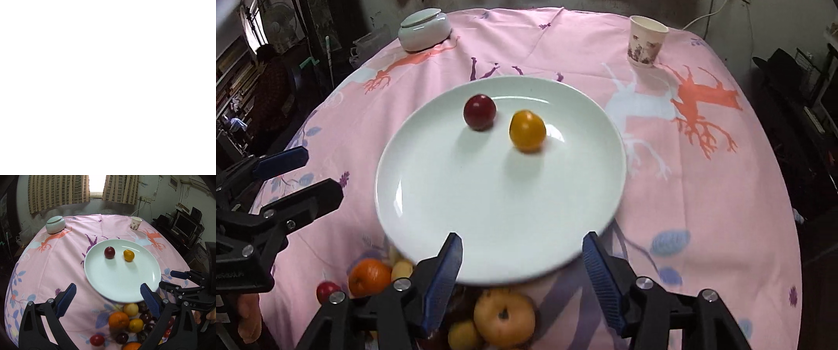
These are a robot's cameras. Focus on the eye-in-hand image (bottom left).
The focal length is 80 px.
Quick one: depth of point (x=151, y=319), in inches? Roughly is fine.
6 in
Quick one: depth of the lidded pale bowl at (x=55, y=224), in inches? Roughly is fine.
15 in
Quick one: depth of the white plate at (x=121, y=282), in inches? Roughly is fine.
9 in
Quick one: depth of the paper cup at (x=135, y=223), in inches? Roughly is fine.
18 in
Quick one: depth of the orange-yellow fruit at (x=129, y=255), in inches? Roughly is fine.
11 in
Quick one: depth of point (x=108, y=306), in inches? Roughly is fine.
7 in
